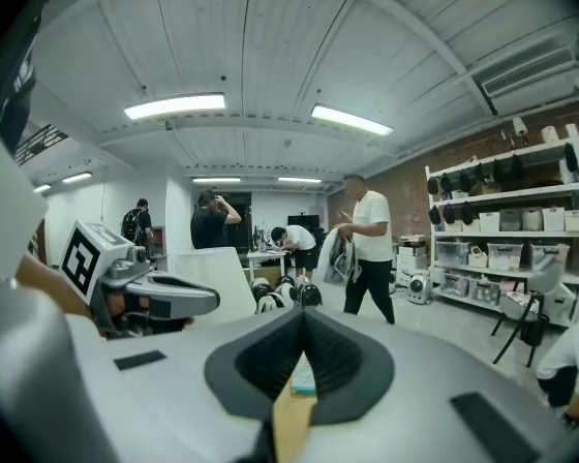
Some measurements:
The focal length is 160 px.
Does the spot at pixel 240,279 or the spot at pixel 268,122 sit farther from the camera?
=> spot at pixel 268,122
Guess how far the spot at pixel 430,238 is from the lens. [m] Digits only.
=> 2.27
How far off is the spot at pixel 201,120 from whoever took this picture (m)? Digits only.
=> 1.96
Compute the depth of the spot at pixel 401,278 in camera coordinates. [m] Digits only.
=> 2.39
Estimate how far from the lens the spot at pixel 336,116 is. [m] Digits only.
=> 1.63
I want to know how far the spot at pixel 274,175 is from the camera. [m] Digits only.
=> 4.27
